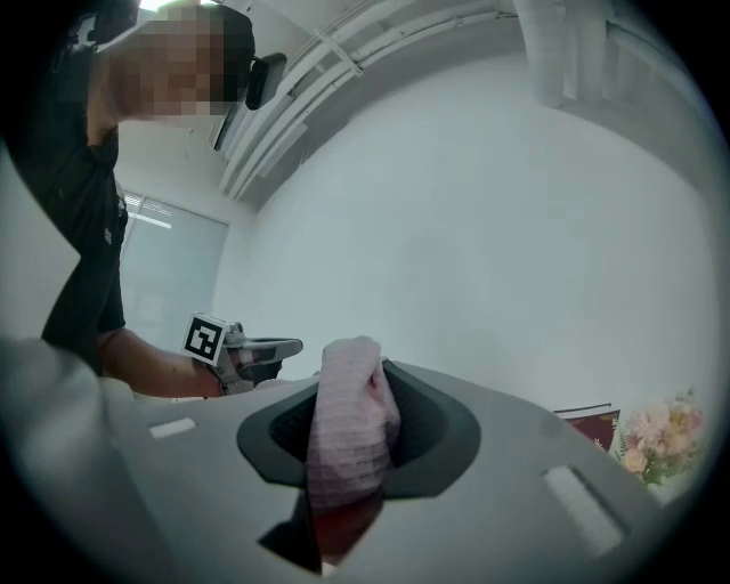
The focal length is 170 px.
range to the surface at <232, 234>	170.2 centimetres
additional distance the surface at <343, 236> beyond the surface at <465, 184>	29.6 centimetres
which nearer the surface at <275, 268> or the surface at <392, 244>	the surface at <392, 244>
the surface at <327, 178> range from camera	94.3 centimetres
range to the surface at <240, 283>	170.6 centimetres
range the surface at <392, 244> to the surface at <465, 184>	31.3 centimetres
